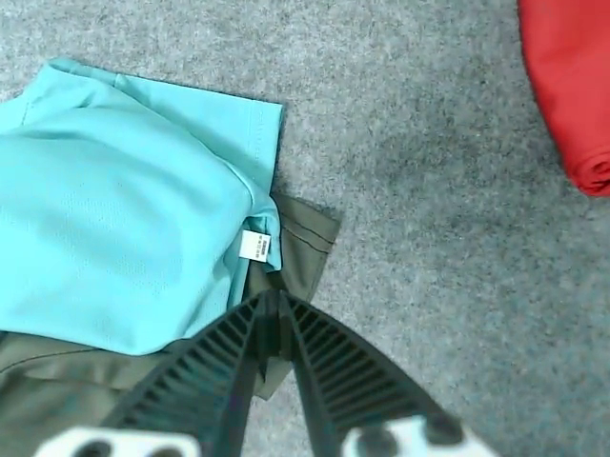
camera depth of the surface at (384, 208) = 219 mm
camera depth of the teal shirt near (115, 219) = 182 mm
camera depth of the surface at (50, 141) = 187 mm
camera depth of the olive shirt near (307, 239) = 215 mm
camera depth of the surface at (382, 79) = 218 mm
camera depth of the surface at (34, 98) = 222 mm
